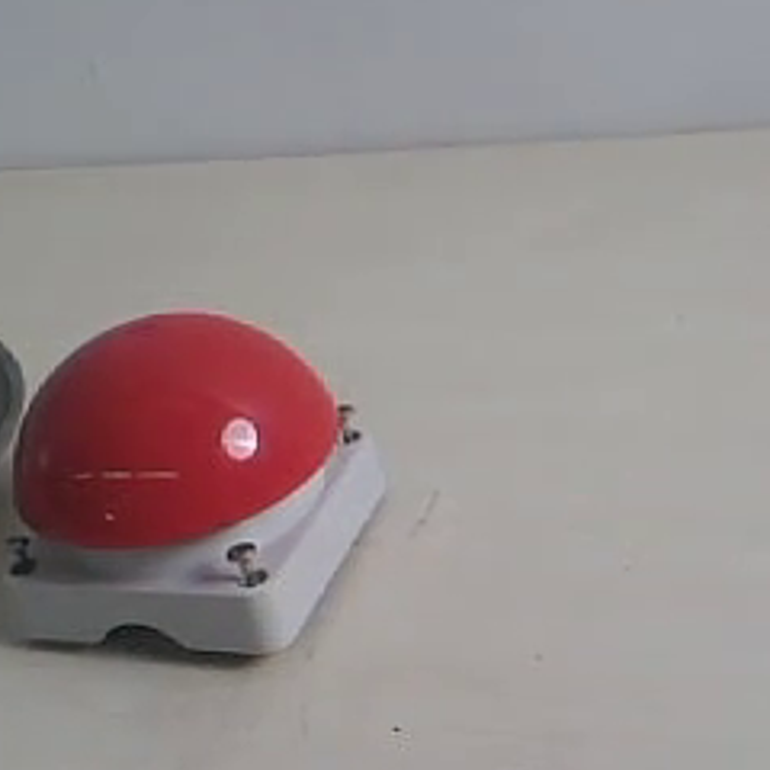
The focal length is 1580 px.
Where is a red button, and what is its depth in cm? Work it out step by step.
Position in the image: (184, 421)
Edges: (20, 431), (338, 431)
Size in the image = 338 - 20 = 318 px
True size ≈ 8.5 cm
Distance = focal length * true size / size in the image = 1580 * 8.5 / 318 = 42.2 cm
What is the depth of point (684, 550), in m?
0.44
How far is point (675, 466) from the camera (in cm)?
47.3
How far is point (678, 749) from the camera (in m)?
0.37
